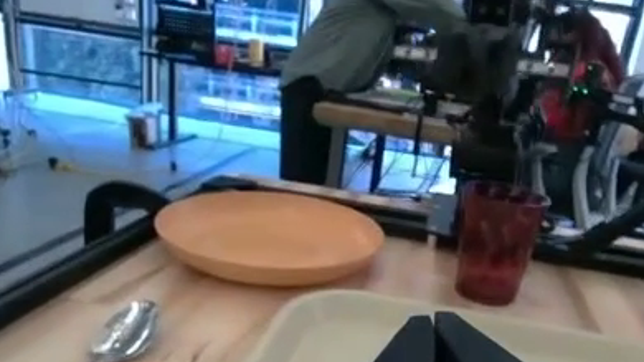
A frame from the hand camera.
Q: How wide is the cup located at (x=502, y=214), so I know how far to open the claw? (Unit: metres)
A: 0.075 metres
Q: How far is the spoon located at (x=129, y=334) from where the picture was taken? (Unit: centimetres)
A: 39.2 centimetres
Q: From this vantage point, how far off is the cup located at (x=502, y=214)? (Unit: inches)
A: 20.8 inches
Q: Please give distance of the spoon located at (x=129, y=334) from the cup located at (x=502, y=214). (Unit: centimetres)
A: 34.8 centimetres
